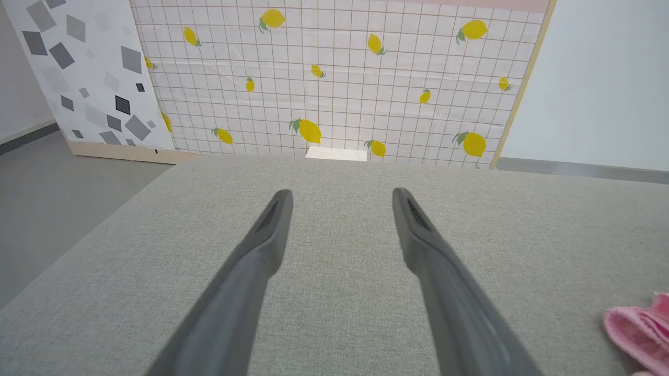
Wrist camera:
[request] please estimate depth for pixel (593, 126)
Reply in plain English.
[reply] About 0.979 meters.
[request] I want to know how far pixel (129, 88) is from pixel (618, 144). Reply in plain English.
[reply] Around 1.947 meters, point to point.
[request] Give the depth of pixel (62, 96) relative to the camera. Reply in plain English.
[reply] Maybe 0.981 meters.
